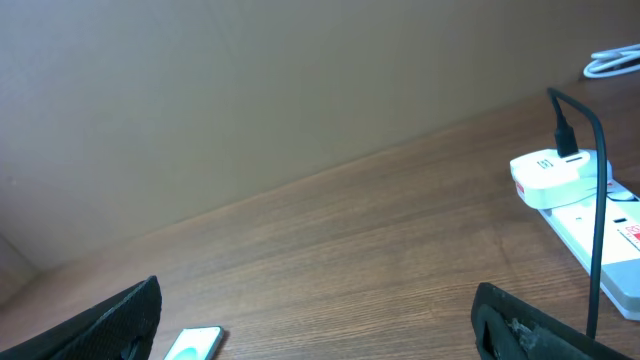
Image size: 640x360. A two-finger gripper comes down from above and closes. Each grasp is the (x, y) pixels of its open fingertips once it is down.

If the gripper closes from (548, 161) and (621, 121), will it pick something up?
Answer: Yes

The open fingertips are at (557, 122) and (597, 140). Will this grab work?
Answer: No

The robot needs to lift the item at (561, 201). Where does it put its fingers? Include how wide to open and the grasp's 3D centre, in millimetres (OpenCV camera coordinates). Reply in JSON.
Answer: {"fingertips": [[549, 143], [612, 127]], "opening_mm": 40, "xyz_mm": [203, -34, 248]}

